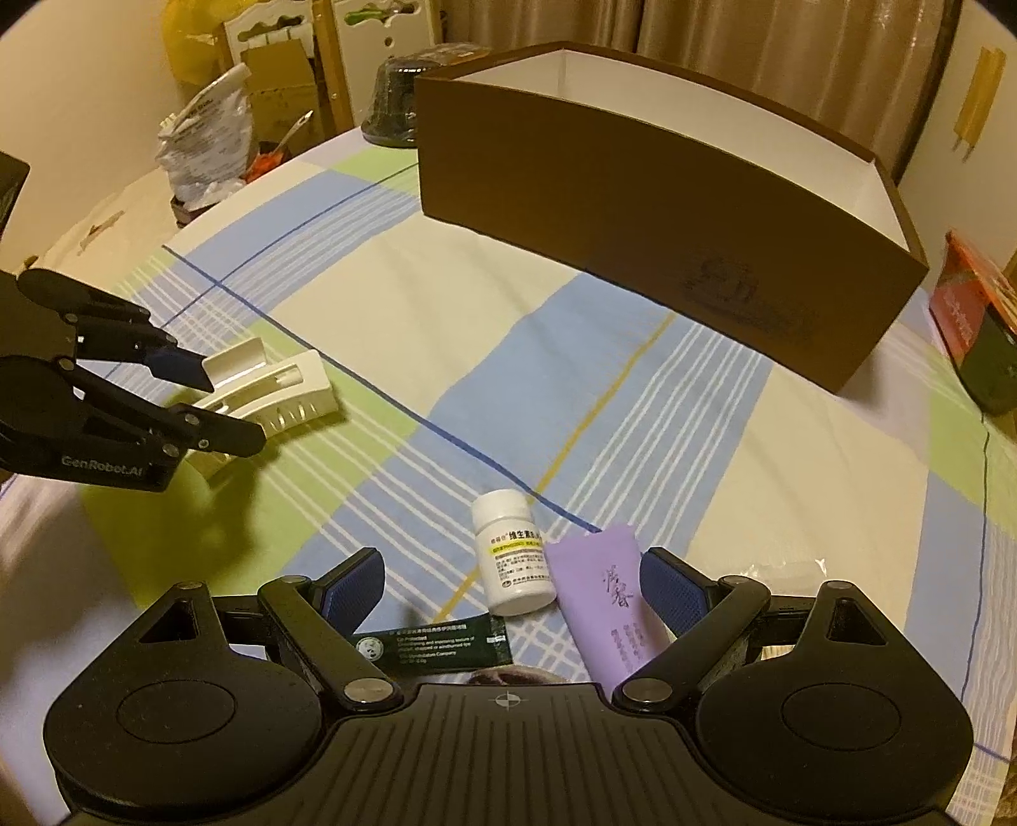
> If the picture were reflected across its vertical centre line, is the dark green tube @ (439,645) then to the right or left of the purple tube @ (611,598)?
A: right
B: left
A
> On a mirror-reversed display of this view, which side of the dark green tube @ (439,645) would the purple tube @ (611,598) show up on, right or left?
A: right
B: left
B
